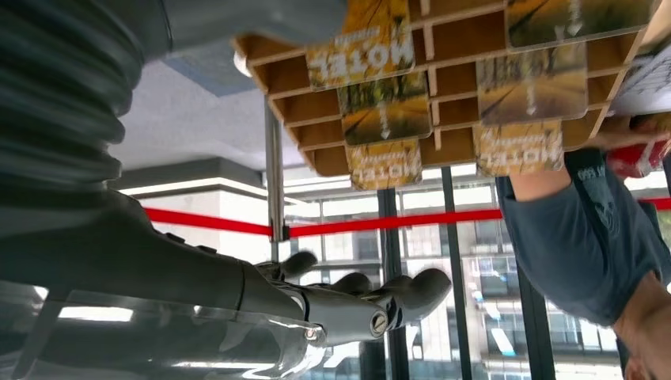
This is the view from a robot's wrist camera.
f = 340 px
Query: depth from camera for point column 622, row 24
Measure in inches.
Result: It's roughly 6.2 in from the lens.
